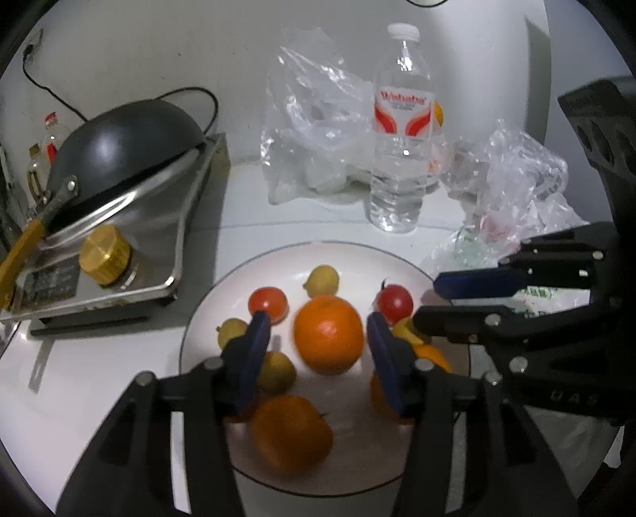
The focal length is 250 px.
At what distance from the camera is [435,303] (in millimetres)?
151

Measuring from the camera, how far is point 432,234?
258 millimetres

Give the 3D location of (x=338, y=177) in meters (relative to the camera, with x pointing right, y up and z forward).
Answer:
(0.031, 0.106, 0.314)

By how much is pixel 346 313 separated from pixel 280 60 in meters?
0.29

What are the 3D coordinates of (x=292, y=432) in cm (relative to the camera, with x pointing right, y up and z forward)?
(-1.0, -7.3, 8.1)

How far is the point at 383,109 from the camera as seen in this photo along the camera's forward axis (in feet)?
0.61

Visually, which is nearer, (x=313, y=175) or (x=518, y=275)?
(x=518, y=275)

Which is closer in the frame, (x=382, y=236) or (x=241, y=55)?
(x=382, y=236)

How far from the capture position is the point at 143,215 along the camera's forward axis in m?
0.17

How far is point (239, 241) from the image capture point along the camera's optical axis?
0.26m

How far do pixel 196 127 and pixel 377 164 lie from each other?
0.29 meters

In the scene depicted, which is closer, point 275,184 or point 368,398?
point 368,398

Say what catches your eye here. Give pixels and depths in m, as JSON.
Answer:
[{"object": "dark wok", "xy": [119, 159], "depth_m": 0.194}, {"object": "large orange", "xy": [327, 333], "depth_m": 0.114}, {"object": "white plate", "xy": [357, 265], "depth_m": 0.191}]

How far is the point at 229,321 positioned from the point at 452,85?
2.355 ft

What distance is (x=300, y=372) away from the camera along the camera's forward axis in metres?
0.14

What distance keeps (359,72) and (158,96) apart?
44.4 centimetres

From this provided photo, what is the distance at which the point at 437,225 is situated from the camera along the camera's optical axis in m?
0.27

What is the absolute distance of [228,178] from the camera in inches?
16.68
